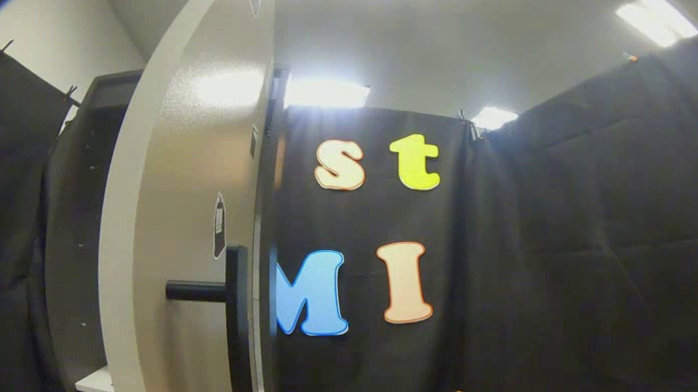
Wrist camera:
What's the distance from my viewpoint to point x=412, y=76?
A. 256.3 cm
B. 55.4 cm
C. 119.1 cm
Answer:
A.
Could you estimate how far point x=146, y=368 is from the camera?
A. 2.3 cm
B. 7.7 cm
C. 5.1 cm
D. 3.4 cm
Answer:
B.
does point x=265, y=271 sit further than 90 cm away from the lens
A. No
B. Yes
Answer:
A.
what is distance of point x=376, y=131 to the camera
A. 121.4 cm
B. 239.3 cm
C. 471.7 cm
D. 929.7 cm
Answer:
A.
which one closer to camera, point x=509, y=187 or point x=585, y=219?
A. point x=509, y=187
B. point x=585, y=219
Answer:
B.
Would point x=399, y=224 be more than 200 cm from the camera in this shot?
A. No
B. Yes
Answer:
A.
